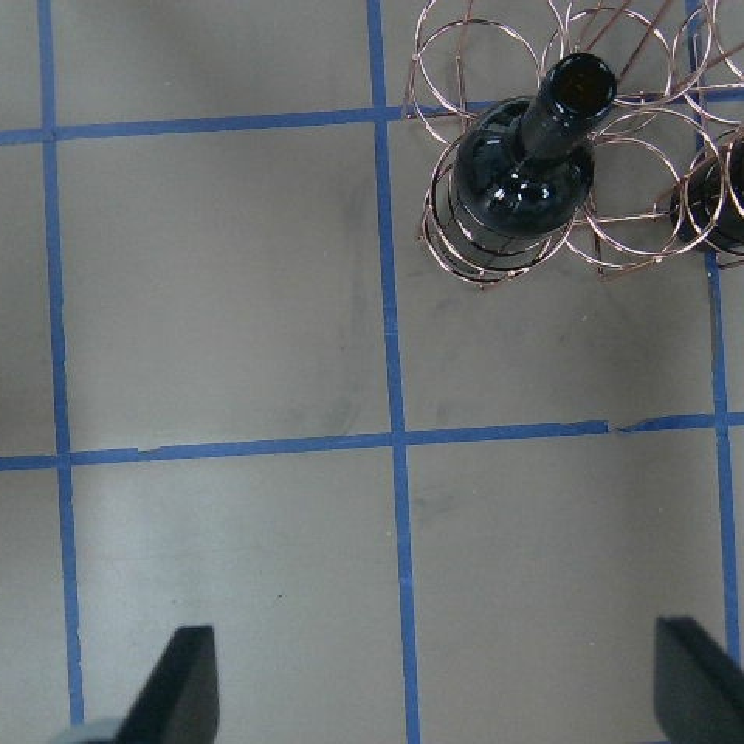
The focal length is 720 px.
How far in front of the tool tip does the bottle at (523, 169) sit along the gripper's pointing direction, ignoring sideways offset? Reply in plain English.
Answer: Estimated 19.6cm.
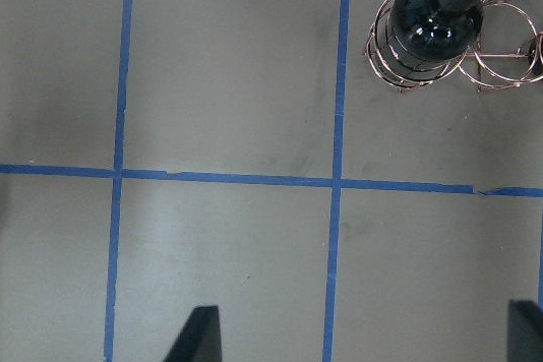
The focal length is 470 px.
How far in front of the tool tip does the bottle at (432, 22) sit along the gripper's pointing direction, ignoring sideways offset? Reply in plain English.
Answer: Estimated 20.2cm.
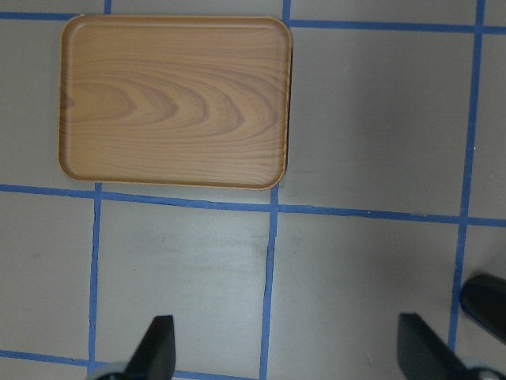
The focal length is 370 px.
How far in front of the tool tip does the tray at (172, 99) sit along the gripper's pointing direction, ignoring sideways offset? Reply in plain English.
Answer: Estimated 34.1cm.
